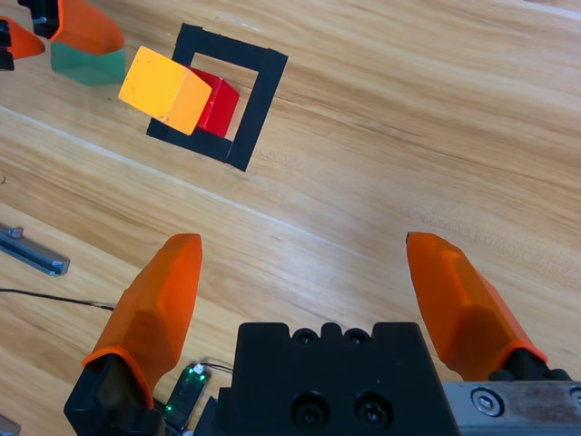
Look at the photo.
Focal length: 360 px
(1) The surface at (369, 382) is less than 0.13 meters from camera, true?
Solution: yes
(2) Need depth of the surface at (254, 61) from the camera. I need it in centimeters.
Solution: 30.0 centimeters from the camera.
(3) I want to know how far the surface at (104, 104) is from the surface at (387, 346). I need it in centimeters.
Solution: Close to 34.9 centimeters.
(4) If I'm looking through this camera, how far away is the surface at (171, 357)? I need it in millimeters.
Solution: Depth: 105 millimeters.
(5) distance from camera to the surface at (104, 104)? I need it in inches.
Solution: About 13.0 inches.
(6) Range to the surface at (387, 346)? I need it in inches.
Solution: 3.0 inches.
